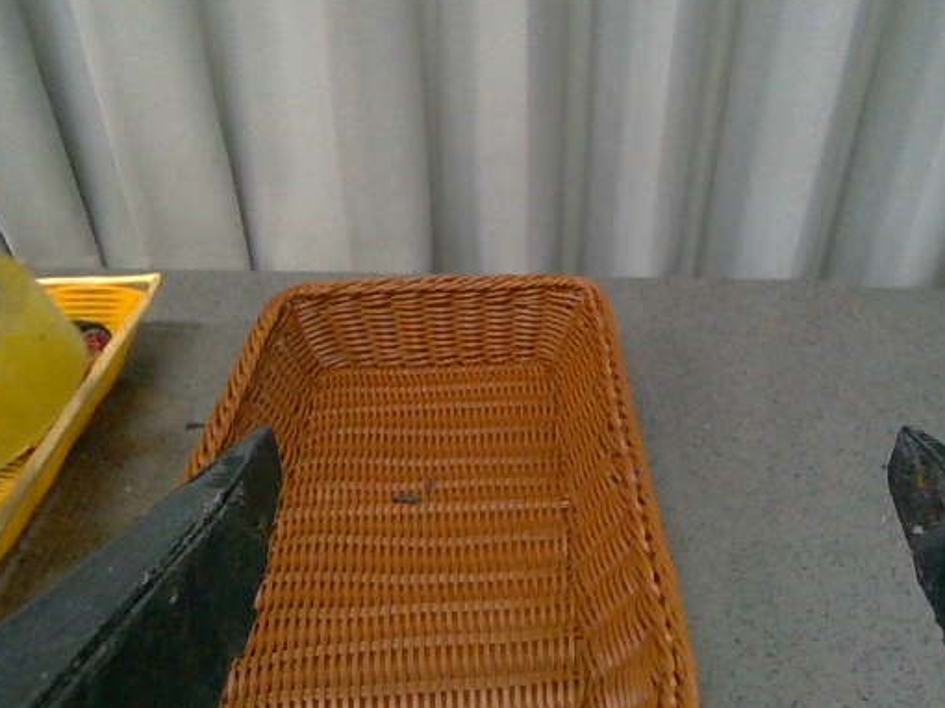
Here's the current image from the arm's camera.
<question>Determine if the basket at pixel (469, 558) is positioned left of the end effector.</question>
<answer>Yes.</answer>
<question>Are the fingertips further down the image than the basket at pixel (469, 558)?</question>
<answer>No.</answer>
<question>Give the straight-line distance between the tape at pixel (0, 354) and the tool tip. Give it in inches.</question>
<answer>14.1 inches.</answer>
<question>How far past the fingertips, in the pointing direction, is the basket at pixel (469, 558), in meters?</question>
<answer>0.198 meters.</answer>
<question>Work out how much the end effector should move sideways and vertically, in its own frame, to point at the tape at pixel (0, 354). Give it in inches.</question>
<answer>10.0 inches to the left / 5.5 inches down.</answer>
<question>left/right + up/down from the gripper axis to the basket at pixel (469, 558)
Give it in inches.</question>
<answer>1.2 inches to the left / 10.5 inches down.</answer>
